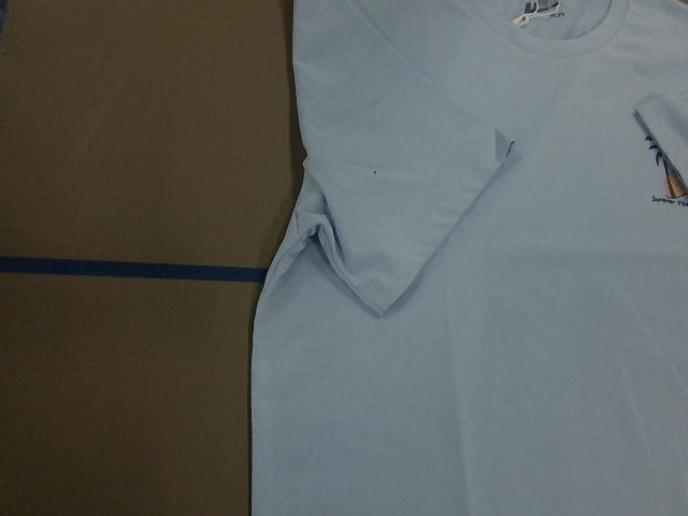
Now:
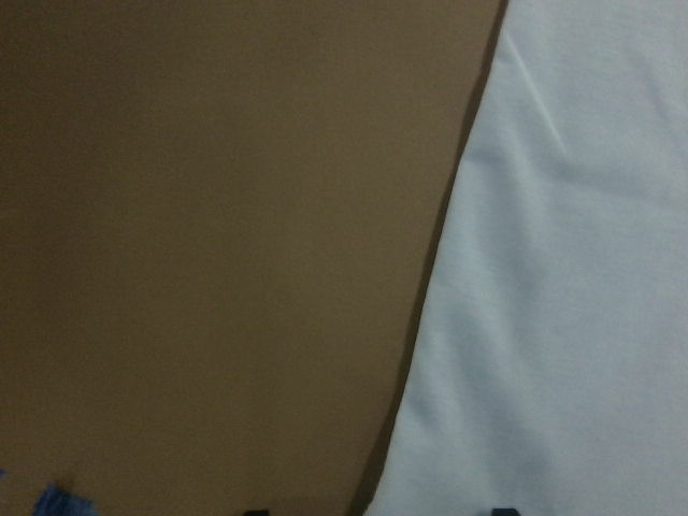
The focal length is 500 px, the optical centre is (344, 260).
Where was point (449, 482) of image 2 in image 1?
out of view
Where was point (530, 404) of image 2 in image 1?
out of view
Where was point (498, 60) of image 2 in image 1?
out of view
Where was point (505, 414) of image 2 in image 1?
out of view
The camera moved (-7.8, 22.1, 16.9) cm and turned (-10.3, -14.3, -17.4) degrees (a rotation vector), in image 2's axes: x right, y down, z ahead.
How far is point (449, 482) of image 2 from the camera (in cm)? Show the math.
Same point in image 1: out of view, so can't triangulate
Depth by eye ≈ 15.0 cm
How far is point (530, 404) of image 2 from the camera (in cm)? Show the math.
Same point in image 1: out of view, so can't triangulate
Depth by eye ≈ 15.2 cm
